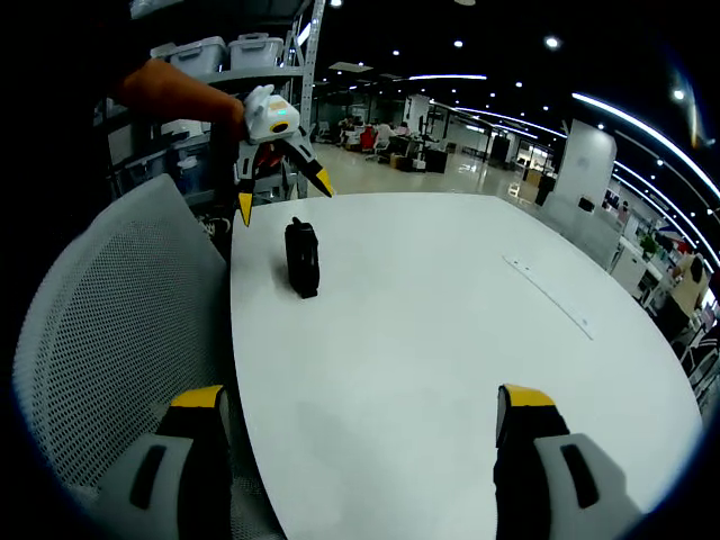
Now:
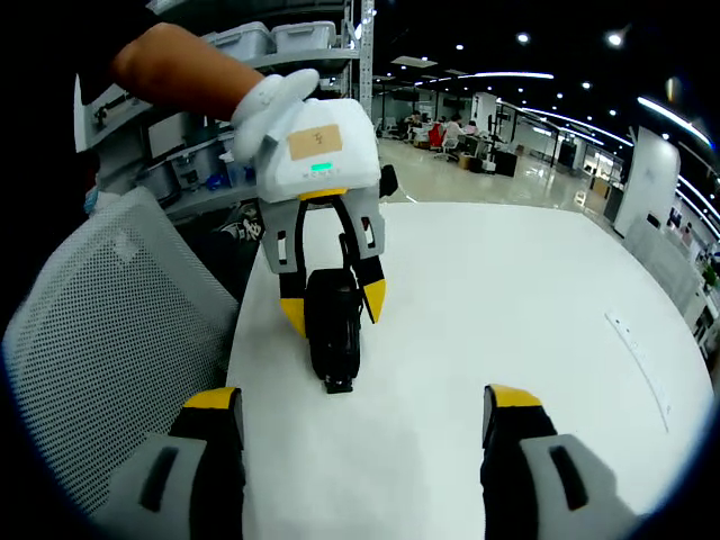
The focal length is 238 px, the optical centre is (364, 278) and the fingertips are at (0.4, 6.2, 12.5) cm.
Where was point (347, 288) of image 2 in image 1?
[309, 229]
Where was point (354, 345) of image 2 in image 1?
[316, 264]
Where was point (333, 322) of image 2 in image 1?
[303, 243]
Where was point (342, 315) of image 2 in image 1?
[308, 241]
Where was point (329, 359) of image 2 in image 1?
[301, 271]
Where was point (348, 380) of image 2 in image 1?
[313, 288]
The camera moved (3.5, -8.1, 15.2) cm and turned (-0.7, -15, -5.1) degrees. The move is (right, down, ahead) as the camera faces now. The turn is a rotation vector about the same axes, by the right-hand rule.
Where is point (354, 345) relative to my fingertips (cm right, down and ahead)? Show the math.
In image 1: (316, 264)
Lens distortion: small
With the camera's turn undone = (316, 264) rotated by (0.7, 15, 5.1) degrees = (380, 260)
Parallax in y = 260 - 345 = -85 px
Pixels from centre = 260 - 278 = -18 px
Depth = (focal length · move down - pixels from centre · move ahead) / parallax = (238 · (-8.1) - (-18) · 15.2) / (-85) = (-1927.8 - (-273.6)) / (-85) = -1654.2 / (-85) = 19.5 cm
Right of the camera ≈ -0.8 cm
Down from the camera ≈ 5.7 cm
From the fingertips = (right, down, depth) - fingertips = (-0.8, 5.7, 19.5) - (0.4, 6.2, 12.5) = (-1.2, -0.5, 7.0) cm
Would the fingertips close on that exact spot? no
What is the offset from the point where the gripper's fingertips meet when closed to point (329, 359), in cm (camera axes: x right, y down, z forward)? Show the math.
In image 1: (301, 271)
Lens distortion: small
With the camera's turn undone = (301, 271) rotated by (0.7, 15, 5.1) degrees = (366, 266)
Parallax in y = 266 - 359 = -93 px
Pixels from centre = 266 - 278 = -12 px
Depth = (focal length · move down - pixels from centre · move ahead) / parallax = (238 · (-8.1) - (-12) · 15.2) / (-93) = (-1927.8 - (-182.4)) / (-93) = -1745.4 / (-93) = 18.8 cm
Right of the camera ≈ -2.9 cm
Down from the camera ≈ 6.7 cm
From the fingertips = (right, down, depth) - fingertips = (-2.9, 6.7, 18.8) - (0.4, 6.2, 12.5) = (-3.3, 0.5, 6.3) cm
Would the fingertips close on that exact spot? no
